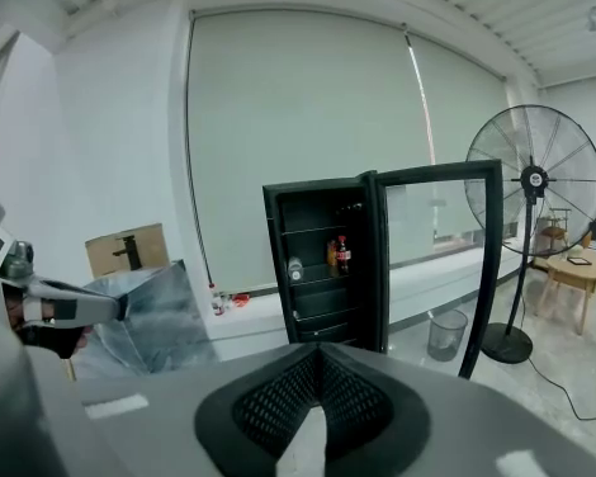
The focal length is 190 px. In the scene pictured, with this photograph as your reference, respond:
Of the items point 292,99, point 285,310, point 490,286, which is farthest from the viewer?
point 292,99

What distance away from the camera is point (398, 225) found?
0.592 metres

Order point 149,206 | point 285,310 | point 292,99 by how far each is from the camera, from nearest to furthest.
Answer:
point 285,310, point 149,206, point 292,99

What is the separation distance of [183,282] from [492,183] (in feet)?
4.126

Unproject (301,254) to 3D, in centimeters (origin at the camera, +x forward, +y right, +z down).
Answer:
(93.8, 1.4, 7.7)

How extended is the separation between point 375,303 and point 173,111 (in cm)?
140.3

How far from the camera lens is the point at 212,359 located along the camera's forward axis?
1009mm

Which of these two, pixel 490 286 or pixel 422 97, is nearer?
pixel 490 286

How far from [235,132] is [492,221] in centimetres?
129.3

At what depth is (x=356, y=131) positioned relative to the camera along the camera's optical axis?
1162mm

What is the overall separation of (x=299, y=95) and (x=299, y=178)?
545 mm

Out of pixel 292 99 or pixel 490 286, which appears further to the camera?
pixel 292 99

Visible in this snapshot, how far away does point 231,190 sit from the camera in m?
1.155

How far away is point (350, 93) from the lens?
111.5 centimetres

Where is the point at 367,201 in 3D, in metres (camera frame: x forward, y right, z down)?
(0.630, 0.234, -0.131)

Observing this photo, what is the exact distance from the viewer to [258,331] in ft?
3.586

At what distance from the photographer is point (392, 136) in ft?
3.893

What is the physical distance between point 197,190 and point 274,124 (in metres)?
0.619

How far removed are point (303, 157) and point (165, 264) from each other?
1003 mm

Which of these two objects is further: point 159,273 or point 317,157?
point 317,157

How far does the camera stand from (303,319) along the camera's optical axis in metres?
0.816

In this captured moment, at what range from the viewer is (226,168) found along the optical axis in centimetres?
113.0

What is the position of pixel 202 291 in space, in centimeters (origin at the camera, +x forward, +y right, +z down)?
(107.2, -57.2, 30.3)
